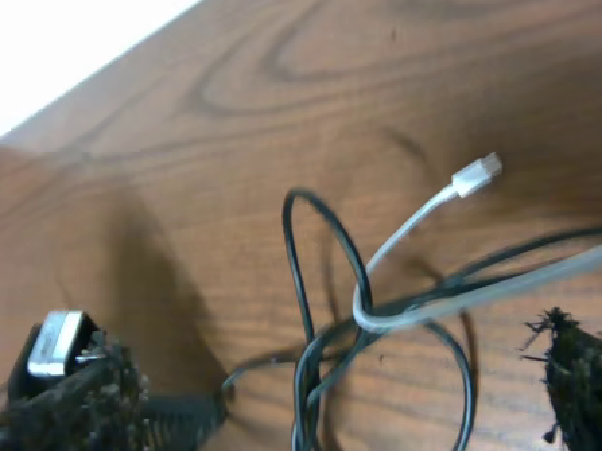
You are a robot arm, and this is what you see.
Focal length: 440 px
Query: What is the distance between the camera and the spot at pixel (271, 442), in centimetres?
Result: ~26.3 cm
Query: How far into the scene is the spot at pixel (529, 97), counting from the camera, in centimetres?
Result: ~19.8 cm
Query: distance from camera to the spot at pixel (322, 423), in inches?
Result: ~9.6 in
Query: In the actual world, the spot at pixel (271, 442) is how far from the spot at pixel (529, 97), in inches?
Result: ~9.3 in
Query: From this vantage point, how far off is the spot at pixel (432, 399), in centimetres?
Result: ~20.6 cm
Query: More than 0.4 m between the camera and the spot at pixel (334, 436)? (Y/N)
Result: N
